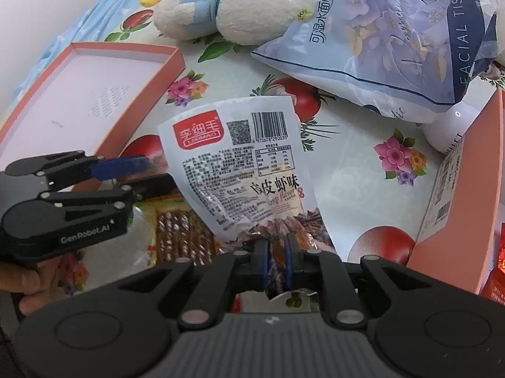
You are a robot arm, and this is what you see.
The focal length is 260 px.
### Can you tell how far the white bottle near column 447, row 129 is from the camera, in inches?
roughly 8.2 in

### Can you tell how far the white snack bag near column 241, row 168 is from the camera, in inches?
roughly 6.0 in

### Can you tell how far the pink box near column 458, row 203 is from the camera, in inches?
roughly 5.7 in

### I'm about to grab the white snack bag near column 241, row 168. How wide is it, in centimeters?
roughly 8.0 cm

